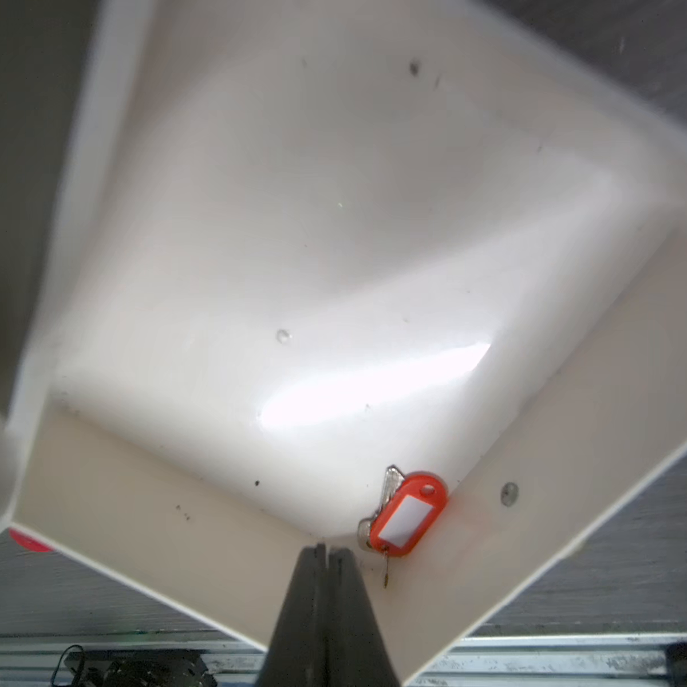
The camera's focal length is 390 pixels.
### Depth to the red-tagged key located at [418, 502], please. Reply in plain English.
Roughly 17.7 centimetres.

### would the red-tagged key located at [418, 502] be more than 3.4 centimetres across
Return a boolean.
false

